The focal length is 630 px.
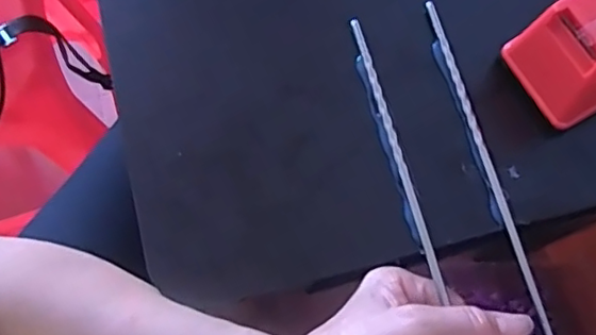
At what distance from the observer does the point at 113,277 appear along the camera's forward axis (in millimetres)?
344

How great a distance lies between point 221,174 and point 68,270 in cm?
9.8

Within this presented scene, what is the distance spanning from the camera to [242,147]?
1.201ft

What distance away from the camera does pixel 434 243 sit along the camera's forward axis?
1.145ft

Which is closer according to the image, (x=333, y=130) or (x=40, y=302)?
(x=40, y=302)

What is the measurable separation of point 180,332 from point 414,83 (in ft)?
0.644

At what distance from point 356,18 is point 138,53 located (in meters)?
0.135

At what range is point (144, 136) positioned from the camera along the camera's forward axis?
1.208ft

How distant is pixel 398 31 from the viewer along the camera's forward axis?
38.8cm

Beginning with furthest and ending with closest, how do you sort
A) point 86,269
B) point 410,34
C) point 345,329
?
point 410,34
point 86,269
point 345,329

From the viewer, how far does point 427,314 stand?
0.986 feet

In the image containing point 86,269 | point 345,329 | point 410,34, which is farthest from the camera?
point 410,34

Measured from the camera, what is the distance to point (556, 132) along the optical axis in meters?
0.366

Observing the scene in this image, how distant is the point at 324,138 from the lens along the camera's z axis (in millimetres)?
367

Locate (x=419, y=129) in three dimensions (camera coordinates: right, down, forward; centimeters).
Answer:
(7.2, -2.3, 36.9)

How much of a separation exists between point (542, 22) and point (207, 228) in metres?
0.215

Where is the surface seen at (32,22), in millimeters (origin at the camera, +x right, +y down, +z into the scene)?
(-308, -168, 724)

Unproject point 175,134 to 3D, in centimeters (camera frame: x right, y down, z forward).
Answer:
(-7.2, -1.9, 36.7)

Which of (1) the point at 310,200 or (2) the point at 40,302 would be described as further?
(1) the point at 310,200

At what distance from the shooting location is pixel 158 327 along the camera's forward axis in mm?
323

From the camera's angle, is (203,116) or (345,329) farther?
(203,116)

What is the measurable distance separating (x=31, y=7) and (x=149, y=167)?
0.480m

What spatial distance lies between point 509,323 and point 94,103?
698mm
